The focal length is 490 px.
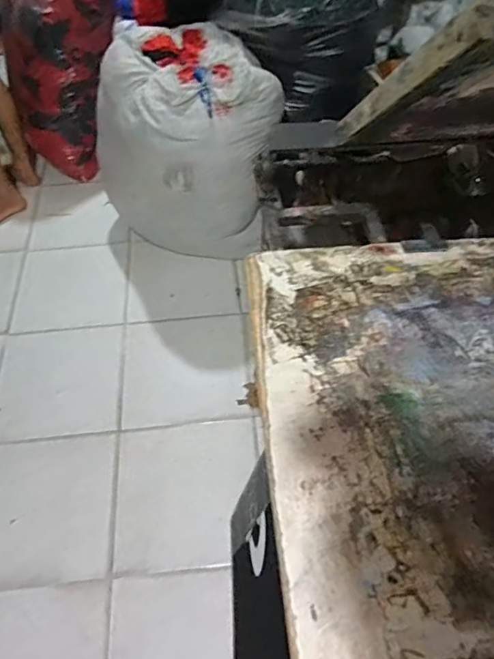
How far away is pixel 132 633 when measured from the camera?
46.85 inches

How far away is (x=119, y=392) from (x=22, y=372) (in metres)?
0.33

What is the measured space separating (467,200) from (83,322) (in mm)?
1328

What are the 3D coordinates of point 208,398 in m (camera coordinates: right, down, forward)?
(-0.122, 0.220, 1.567)

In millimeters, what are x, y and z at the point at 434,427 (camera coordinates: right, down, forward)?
(247, 129, 651)

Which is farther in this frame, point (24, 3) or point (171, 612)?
point (24, 3)

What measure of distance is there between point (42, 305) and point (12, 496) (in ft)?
2.25

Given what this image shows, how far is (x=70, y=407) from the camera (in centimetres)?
157.6

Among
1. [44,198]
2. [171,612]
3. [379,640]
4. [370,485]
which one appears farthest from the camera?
[44,198]

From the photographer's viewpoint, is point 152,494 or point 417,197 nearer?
point 417,197

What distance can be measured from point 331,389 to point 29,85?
1.99 m

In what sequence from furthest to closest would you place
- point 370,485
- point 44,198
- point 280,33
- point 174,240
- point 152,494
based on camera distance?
point 44,198
point 174,240
point 280,33
point 152,494
point 370,485

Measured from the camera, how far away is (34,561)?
125.9 centimetres

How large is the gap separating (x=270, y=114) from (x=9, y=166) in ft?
4.18

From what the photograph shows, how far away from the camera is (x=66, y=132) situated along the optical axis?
2.12m

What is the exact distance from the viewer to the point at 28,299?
176.3 cm

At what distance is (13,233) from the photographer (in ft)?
6.41

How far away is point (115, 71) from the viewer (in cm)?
153.4

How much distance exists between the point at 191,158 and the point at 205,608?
1.19 meters

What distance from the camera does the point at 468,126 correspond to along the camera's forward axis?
74.6 cm

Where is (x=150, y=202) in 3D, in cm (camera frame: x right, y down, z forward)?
(-32.9, -43.3, 168.4)

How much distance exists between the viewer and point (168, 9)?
1.66 meters
